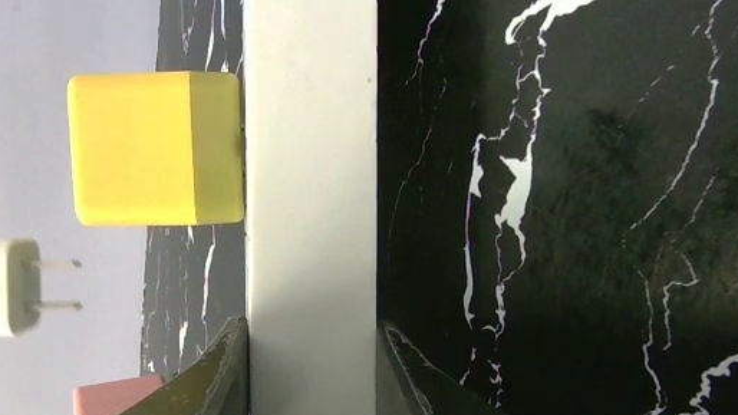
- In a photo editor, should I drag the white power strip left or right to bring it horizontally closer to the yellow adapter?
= left
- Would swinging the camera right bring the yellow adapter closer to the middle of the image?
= no
